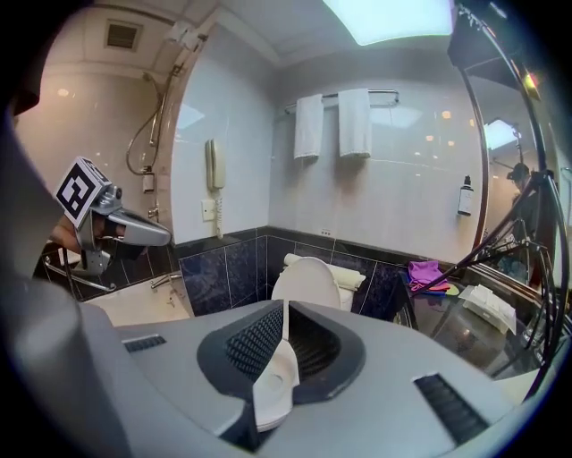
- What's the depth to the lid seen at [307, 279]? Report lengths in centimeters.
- 58.5 centimeters
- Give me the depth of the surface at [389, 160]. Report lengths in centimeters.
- 47.6 centimeters
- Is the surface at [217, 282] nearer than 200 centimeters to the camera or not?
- Yes
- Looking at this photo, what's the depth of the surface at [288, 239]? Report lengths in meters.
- 0.845 meters
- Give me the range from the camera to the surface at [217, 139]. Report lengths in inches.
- 19.7 inches
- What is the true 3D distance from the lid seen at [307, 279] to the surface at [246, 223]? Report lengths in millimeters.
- 455 millimeters
